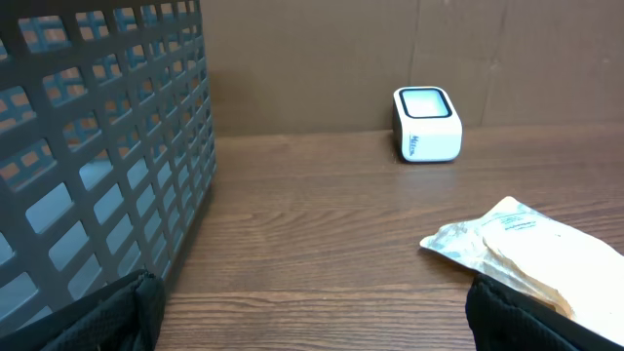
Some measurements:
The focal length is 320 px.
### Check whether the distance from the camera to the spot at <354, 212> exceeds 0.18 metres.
Yes

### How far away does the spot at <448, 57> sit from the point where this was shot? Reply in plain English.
The camera is separated from the spot at <448, 57> by 0.553 metres.

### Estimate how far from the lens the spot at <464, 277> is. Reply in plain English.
The range from the camera to the spot at <464, 277> is 0.302 metres.

